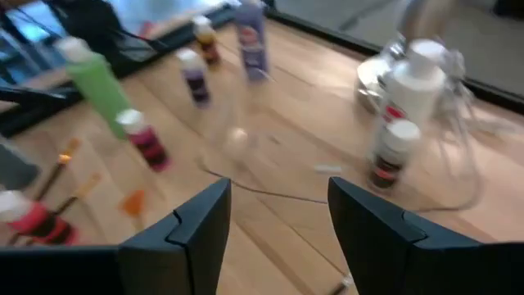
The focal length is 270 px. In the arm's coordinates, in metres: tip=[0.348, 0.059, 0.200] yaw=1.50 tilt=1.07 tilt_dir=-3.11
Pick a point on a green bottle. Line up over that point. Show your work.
Green bottle: at (88, 68)
Spot straight below the gripper: below the picture
Error right in the picture ≈ -0.259 m
Error up in the picture ≈ 0.250 m
Picture right, in the arm's axes = (cos(yaw), sin(yaw)) = (cos(1.50), sin(1.50)) = (0.071, 0.997)
Picture up, in the arm's axes = (-sin(yaw), cos(yaw)) = (-0.997, 0.071)
Move = error right × picture right + error up × picture up = -0.259 × (0.071, 0.997) + 0.250 × (-0.997, 0.071) = (-0.268, -0.240) m
Goal = tip + move = (0.348, 0.059) + (-0.268, -0.240) = (0.080, -0.181) m
Distance to move = √((-0.268)² + (-0.240)²) = 0.360 m
Lined up before moving (within 0.02 m)? 0.360 ≥ 0.02, so no
